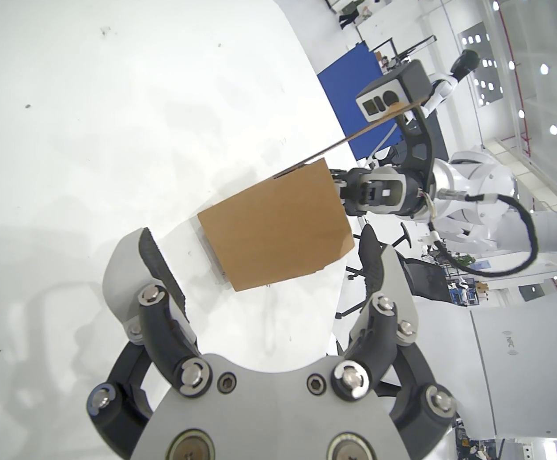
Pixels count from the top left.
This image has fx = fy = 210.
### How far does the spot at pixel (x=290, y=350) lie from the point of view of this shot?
approximately 25.4 centimetres

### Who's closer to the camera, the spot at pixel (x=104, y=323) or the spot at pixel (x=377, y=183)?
the spot at pixel (x=104, y=323)

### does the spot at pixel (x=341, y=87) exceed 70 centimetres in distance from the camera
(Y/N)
Y

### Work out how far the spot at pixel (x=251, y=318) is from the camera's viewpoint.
approximately 22.2 centimetres

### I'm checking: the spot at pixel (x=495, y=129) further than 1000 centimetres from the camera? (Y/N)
N

